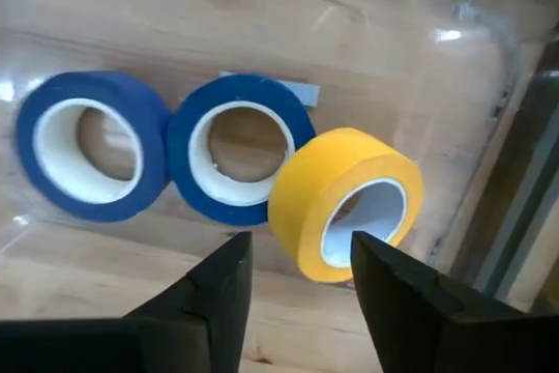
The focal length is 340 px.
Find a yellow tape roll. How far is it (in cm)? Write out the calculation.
Location: (345, 165)
Edge pixels: (282, 245), (403, 156)
Size in the image = sqrt((403 - 282)^2 + (245 - 156)^2) = 150 px
Physical size: about 5.8 cm
Depth = focal length * physical size / size in the image = 340 * 5.8 / 150 = 13.1 cm
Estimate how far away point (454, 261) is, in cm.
18.8
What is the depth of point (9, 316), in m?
0.197
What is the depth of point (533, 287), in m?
0.189
